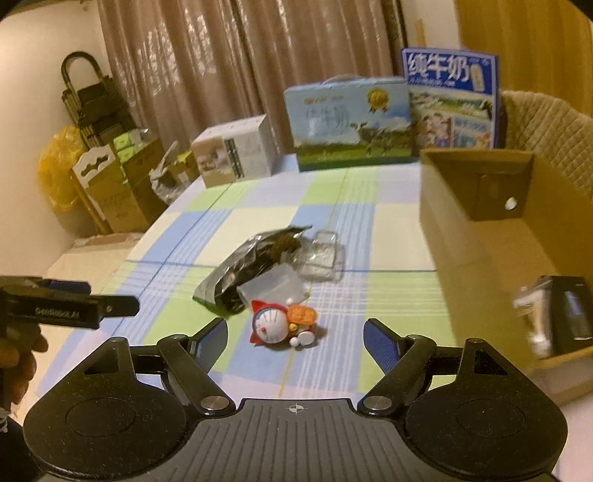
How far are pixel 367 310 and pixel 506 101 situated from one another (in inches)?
24.17

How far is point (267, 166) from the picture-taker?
64.5 cm

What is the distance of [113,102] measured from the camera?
1438 mm

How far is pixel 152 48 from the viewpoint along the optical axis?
1204mm

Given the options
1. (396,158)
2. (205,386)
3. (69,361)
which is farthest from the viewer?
(396,158)

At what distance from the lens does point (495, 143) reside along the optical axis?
446 mm

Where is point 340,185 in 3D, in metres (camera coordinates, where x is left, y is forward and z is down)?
(-0.095, 0.562, -0.150)

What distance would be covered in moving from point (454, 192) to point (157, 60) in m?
1.819

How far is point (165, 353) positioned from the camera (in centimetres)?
8.0

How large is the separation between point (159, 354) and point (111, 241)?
1433mm

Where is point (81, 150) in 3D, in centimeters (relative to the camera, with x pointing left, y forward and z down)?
(119.1, 113.0, -59.9)

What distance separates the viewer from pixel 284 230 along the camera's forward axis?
385mm

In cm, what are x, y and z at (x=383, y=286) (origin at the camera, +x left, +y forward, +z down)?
(-11.2, 34.3, 3.7)

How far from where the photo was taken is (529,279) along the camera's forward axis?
0.284 m

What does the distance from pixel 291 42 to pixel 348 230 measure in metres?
1.282

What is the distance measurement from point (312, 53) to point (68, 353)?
5.181ft

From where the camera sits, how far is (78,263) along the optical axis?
1138 millimetres

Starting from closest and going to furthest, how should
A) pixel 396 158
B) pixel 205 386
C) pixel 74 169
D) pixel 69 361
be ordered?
1. pixel 205 386
2. pixel 69 361
3. pixel 396 158
4. pixel 74 169

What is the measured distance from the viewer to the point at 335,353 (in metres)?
0.285

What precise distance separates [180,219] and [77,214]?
49.31 inches

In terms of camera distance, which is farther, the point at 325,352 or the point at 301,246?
the point at 301,246

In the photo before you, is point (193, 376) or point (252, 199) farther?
point (252, 199)

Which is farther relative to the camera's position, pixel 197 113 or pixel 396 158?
pixel 197 113
